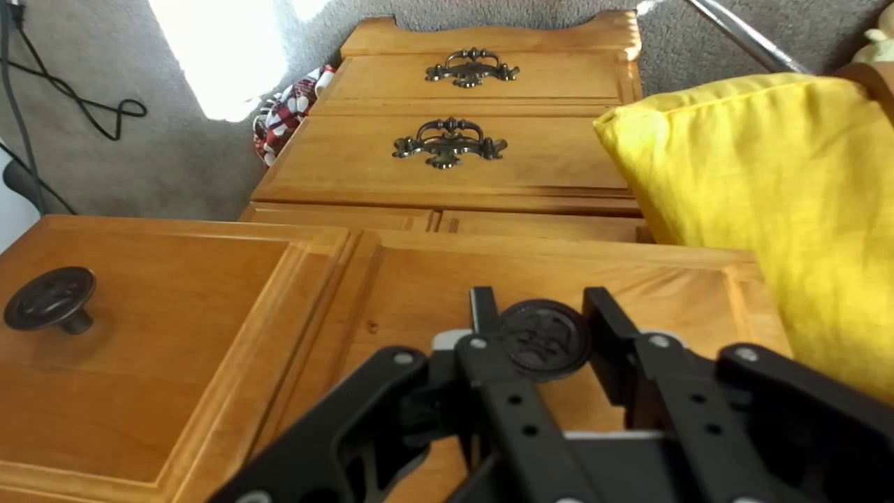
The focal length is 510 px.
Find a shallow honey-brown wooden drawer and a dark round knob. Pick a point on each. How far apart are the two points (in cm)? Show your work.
Shallow honey-brown wooden drawer: pixel (137, 397), depth ≈ 18.5 cm
Dark round knob: pixel (47, 301), depth ≈ 20.1 cm
Gap across the image ≈ 5.6 cm
Depth gap = 20.1 − 18.5 = 1.6 cm
Straight-line distance = √(gap across the image² + depth gap²) = √(5.6² + 1.6²) = 5.8 cm
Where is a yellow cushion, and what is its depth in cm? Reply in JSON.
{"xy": [752, 156], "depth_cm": 28.8}
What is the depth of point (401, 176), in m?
0.464
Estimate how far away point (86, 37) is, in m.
0.846
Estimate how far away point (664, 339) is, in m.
0.128
